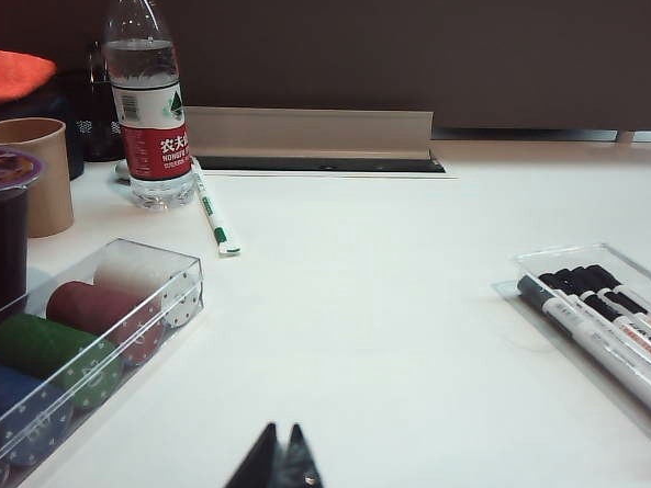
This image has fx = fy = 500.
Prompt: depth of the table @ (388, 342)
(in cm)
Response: 34.8

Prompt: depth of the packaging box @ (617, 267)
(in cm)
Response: 44.0

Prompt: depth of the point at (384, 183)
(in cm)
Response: 60.5

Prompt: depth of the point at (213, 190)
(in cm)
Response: 57.7

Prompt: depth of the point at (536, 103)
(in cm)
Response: 72.5

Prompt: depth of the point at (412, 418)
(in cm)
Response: 29.0

